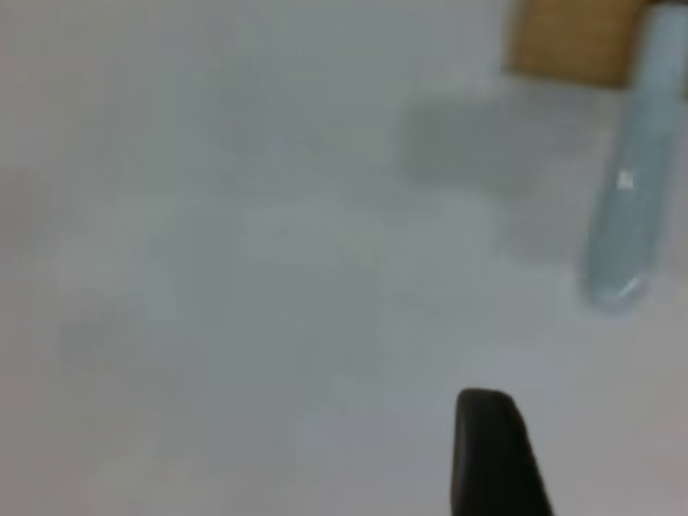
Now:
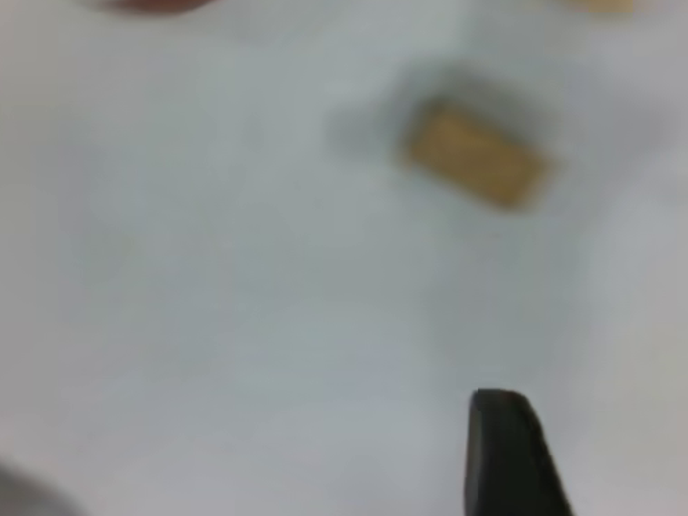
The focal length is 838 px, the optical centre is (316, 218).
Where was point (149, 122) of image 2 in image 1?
[90, 134]
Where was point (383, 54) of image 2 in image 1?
out of view
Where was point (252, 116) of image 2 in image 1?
[238, 74]
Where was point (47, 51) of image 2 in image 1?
out of view
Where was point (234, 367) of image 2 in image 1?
[356, 473]
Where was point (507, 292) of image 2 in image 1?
out of view
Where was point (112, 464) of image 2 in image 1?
out of view
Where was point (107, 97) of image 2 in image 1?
[15, 115]
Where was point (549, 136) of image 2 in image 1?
out of view
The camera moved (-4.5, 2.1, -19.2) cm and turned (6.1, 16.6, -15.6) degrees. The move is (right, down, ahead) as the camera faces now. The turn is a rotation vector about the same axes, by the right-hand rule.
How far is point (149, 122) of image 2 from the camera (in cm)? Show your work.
Same point in image 1: (90, 134)
Lens distortion: small
Without the rotation = (90, 134) rotated by (-6.1, -16.6, 15.6) degrees = (-170, 118)
Parallax in x = -170 - 149 = -319 px
Pixels from centre = -170 - 316 = -486 px
Depth = (focal length * move right - pixels from centre * move ahead) / parallax = (838 * (-4.5) - (-486) * (-19.2)) / (-319) = (-3771 - 9331.2) / (-319) = -13102.2 / (-319) = 41.1 cm
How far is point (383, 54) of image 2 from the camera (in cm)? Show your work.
Same point in image 1: out of view, so can't triangulate
Depth ≈ 39.5 cm
